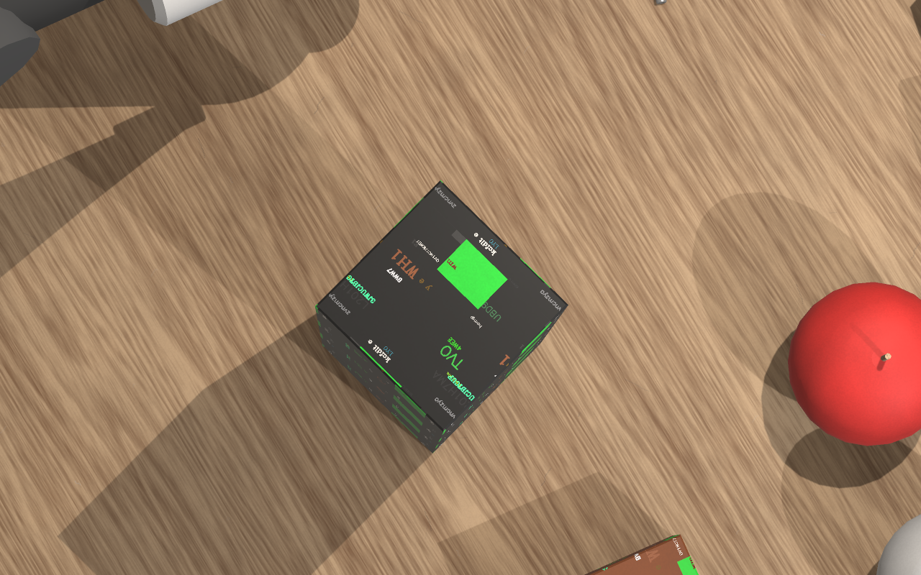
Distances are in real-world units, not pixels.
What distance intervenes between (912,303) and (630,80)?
164 millimetres

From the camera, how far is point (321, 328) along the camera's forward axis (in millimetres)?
1173

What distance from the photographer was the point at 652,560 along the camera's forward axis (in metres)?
1.232

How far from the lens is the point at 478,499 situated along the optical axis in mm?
1268

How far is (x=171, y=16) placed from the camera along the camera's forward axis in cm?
98.9

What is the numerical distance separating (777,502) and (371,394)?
0.604 feet

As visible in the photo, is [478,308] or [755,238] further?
[755,238]

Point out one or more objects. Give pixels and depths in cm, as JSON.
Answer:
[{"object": "box", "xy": [437, 316], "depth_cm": 109.3}]

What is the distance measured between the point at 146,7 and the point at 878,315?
0.373 meters

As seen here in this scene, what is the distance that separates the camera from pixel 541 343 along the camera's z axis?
1.276 meters

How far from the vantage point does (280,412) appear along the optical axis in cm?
126.9

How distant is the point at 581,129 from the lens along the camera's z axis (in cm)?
128.6

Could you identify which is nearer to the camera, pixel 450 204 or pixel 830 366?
pixel 450 204

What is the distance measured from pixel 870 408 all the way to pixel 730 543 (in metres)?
0.096

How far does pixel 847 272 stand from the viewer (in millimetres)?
1284

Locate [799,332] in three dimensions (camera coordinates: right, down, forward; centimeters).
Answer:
(14.5, 1.9, 124.0)

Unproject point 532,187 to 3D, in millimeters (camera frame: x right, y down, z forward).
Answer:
(32, -44, 1283)
